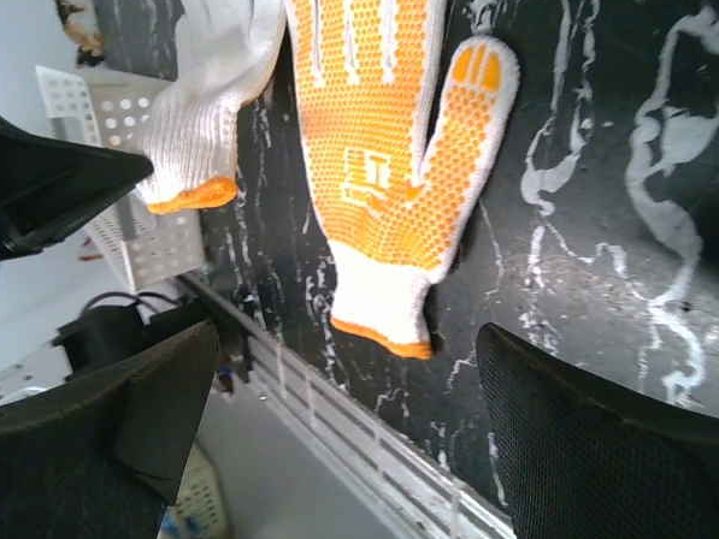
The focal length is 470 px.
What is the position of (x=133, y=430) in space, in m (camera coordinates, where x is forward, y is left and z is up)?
(0.090, 0.044, -0.031)

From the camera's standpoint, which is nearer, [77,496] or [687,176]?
[77,496]

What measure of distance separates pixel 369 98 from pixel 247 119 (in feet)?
0.51

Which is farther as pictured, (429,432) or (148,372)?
(429,432)

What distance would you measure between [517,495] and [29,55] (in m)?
0.79

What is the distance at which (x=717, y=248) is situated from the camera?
141 mm

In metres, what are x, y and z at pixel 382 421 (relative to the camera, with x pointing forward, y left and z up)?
(0.325, -0.016, -0.105)

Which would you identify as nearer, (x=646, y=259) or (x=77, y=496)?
(x=77, y=496)

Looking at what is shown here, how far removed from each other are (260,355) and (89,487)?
408 mm

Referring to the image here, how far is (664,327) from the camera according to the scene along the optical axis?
16.0 cm

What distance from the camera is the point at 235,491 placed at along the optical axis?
735 mm

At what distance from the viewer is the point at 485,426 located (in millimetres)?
243

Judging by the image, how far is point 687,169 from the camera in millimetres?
142

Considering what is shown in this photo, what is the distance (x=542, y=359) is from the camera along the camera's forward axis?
0.350 ft

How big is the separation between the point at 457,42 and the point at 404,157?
2.05 inches

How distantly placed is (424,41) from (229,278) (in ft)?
1.13

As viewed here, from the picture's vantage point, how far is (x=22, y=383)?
44.1 centimetres

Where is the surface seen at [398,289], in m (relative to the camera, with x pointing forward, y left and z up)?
(0.251, -0.020, -0.011)

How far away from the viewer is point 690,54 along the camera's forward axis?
0.437 ft

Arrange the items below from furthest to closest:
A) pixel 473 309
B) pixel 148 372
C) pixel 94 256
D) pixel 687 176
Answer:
pixel 94 256 > pixel 473 309 > pixel 687 176 > pixel 148 372

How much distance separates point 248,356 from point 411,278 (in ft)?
1.00

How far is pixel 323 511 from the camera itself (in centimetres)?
45.5

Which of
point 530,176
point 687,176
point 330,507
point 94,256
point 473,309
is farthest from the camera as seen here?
point 94,256
